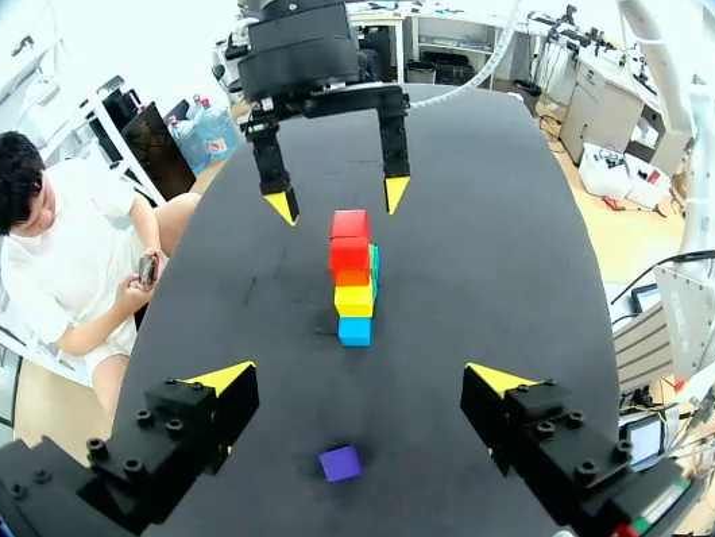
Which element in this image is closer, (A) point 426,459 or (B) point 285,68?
(B) point 285,68

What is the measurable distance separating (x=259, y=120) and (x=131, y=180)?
1584 millimetres

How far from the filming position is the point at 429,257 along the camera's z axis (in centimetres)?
35.5

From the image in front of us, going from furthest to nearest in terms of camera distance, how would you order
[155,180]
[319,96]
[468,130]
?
[155,180], [468,130], [319,96]

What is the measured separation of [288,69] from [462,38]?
2957mm

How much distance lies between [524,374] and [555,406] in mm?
254

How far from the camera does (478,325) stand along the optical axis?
300mm

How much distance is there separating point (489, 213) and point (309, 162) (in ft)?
1.046

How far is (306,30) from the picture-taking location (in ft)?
0.430

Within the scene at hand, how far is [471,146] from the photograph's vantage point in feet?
1.542

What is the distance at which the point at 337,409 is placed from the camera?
0.270 metres

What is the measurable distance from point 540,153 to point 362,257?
483mm

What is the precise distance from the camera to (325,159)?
0.483 metres

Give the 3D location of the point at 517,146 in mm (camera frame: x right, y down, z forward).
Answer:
(320, -243, 465)

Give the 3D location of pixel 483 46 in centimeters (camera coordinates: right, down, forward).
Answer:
(115.5, -202.3, 181.2)

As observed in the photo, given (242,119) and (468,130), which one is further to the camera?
(242,119)

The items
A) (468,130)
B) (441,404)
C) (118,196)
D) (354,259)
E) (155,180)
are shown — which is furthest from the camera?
(155,180)

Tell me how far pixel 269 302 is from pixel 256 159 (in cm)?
18.5

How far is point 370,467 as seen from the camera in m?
0.233

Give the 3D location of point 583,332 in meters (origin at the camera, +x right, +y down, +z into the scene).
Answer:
(0.288, 0.083, 0.271)

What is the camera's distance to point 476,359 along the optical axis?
0.280 metres

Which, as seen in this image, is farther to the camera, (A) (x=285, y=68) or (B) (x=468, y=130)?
(B) (x=468, y=130)

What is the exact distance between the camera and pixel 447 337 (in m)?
0.298
